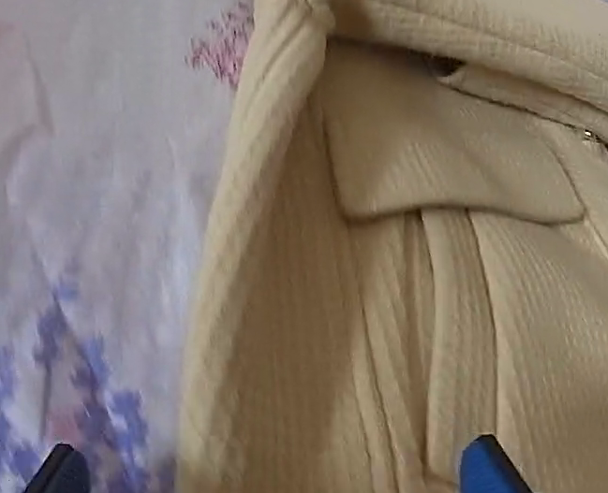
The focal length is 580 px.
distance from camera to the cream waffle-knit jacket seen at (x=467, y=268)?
around 7.6 inches
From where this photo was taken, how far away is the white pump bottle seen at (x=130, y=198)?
No white pump bottle in view, so I can't say.
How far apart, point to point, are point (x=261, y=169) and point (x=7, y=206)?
around 3.0 inches
